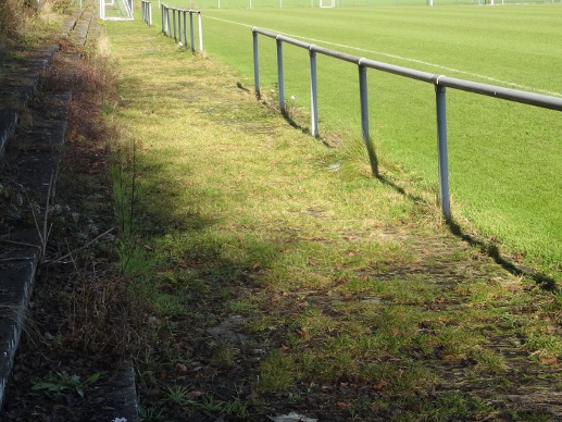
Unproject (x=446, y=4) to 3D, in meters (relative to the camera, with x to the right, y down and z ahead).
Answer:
(10.61, -13.22, 65.29)

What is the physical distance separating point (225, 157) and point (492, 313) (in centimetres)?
478

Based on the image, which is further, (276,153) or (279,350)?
(276,153)

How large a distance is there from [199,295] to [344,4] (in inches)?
2889

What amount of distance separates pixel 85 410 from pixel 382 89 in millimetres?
11376

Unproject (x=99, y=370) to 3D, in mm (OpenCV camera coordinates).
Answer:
(-660, 579, 3730)

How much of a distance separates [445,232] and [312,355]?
2.22 meters

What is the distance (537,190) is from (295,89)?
28.3 feet

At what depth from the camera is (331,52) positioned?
9251 millimetres

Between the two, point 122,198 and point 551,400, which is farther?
point 122,198

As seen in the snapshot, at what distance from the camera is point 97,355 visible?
3.81 m

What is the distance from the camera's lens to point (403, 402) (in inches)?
143

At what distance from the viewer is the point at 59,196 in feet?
21.8

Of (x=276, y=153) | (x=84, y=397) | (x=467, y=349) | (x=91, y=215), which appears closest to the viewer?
(x=84, y=397)

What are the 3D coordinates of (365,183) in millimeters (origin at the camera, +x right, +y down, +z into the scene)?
(633, -207, 7613)

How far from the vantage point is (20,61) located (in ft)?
43.2

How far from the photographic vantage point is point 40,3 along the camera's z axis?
26433 mm

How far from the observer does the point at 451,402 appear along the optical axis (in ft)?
11.9

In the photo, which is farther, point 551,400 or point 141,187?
point 141,187

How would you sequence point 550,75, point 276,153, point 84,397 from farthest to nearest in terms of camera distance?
point 550,75 > point 276,153 > point 84,397

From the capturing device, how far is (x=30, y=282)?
4324 millimetres

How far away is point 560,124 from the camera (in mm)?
10266

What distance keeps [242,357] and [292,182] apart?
3847mm
